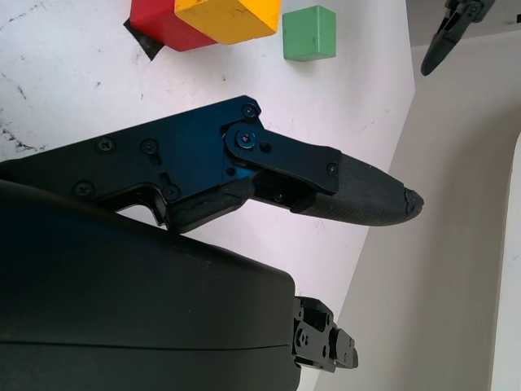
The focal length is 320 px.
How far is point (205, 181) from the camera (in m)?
0.084
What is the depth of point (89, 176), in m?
0.072
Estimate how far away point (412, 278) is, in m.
0.907
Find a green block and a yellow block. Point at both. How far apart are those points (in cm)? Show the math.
Green block: pixel (310, 28), depth ≈ 35.2 cm
Yellow block: pixel (230, 22), depth ≈ 19.4 cm
Difference in the image plane ≈ 10.6 cm
Depth difference = 35.2 − 19.4 = 15.8 cm
Distance = √(difference in the image plane² + depth difference²) = √(10.6² + 15.8²) = 19.0 cm
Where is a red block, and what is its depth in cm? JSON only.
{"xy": [152, 16], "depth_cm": 21.0}
